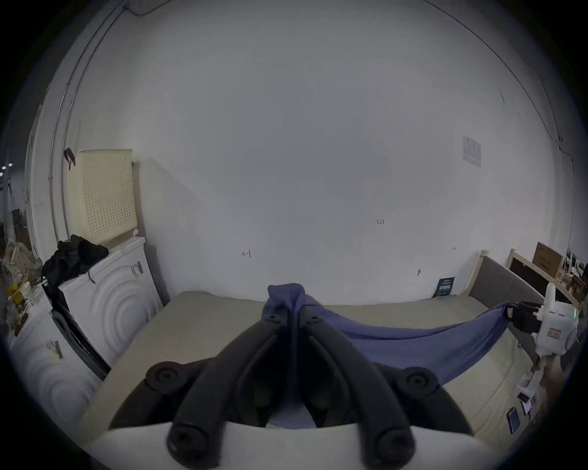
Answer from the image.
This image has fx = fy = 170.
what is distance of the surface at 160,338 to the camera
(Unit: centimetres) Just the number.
52.6

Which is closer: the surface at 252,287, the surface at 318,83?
surface at 318,83

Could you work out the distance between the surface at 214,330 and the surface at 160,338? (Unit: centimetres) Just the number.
26.5

